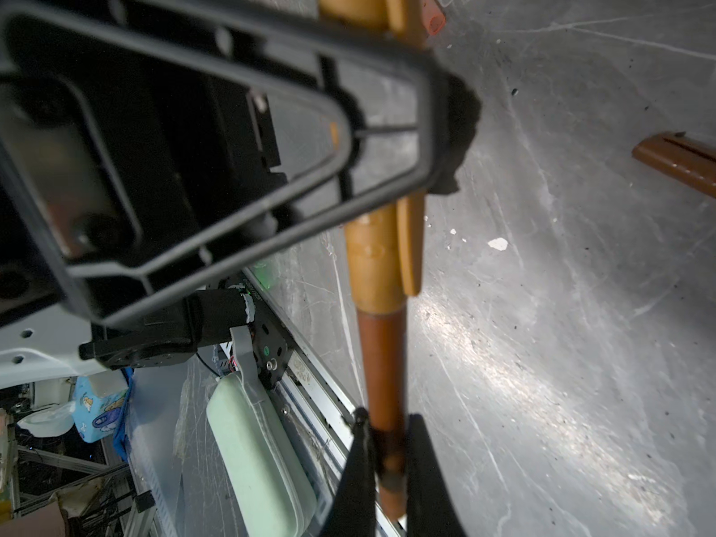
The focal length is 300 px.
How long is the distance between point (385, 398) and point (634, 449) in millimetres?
182

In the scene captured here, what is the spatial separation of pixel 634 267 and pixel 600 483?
122mm

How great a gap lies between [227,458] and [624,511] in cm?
35.5

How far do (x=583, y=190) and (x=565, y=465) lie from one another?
0.162 meters

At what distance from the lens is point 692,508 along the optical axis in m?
0.143

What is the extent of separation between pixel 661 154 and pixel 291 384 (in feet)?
1.203

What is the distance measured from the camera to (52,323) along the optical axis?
0.273m

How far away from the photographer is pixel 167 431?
589mm

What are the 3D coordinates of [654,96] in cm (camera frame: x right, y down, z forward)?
(16.5, -9.0, 14.9)

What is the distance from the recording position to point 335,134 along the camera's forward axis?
0.149 feet

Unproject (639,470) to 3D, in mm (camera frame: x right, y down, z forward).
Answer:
(159, 107, 157)

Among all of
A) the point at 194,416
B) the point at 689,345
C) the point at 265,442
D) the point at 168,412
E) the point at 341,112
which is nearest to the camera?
the point at 341,112

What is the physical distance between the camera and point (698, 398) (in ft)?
0.461

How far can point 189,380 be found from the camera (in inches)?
20.72

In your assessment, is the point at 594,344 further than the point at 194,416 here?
No

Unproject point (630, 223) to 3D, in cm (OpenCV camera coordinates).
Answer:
(15.6, -2.4, 15.7)

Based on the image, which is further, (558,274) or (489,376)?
(489,376)

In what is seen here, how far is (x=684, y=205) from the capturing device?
0.142 m

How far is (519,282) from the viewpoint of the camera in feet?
0.648

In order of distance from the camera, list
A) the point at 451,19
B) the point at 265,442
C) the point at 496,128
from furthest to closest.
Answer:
the point at 265,442 → the point at 451,19 → the point at 496,128

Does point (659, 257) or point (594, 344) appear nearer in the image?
point (659, 257)

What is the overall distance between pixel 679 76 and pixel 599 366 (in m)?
0.158

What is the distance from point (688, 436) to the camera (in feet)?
0.470
